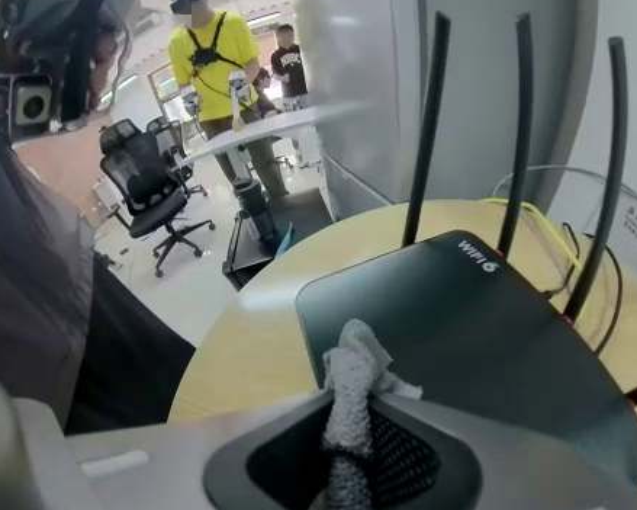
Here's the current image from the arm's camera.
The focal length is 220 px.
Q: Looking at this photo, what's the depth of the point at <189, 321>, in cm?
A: Around 120.3 centimeters.
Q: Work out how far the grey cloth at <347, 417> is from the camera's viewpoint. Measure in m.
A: Around 0.079 meters.
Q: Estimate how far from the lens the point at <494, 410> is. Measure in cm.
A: Around 7.4 centimeters.
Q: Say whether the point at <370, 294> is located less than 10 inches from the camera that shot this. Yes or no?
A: Yes.
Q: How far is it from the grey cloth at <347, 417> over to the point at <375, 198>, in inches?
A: Around 16.4 inches.
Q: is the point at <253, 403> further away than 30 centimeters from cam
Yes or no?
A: No.
